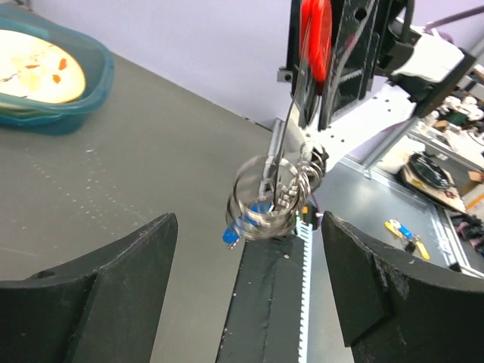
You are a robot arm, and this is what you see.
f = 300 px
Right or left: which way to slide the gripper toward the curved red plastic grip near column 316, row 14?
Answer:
Right, no doubt.
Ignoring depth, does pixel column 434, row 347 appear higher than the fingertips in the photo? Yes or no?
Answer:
No.
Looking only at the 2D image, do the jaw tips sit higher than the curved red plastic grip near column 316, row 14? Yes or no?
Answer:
No.
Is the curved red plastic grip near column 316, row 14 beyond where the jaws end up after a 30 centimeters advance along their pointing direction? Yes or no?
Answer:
no
